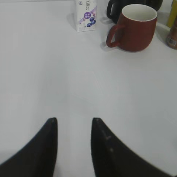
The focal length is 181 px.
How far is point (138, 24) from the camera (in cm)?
39.0
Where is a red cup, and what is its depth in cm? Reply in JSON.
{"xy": [137, 27], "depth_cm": 39.5}
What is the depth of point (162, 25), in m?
0.523
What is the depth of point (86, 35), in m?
0.500
